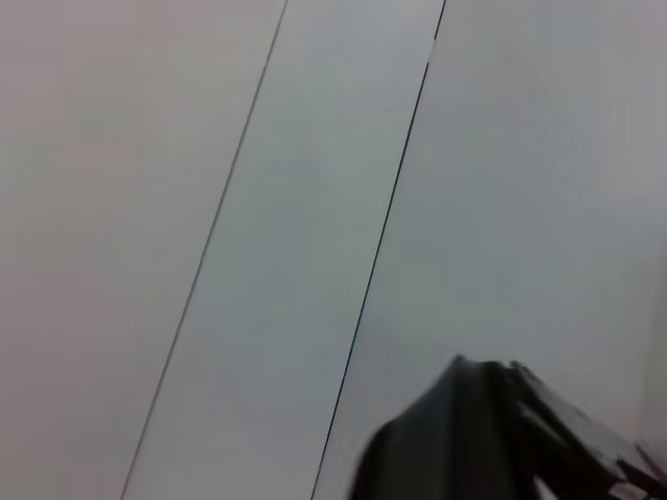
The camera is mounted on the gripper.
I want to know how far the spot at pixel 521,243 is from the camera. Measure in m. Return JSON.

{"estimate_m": 0.932}

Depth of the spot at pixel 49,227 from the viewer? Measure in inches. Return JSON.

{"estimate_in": 18.0}

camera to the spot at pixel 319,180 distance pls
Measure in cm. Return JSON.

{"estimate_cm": 79.5}

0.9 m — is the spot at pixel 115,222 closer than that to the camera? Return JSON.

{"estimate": true}

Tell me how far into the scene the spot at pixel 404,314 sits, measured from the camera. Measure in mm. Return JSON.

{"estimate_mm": 936}

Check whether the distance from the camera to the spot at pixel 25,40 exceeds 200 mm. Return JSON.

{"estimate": true}

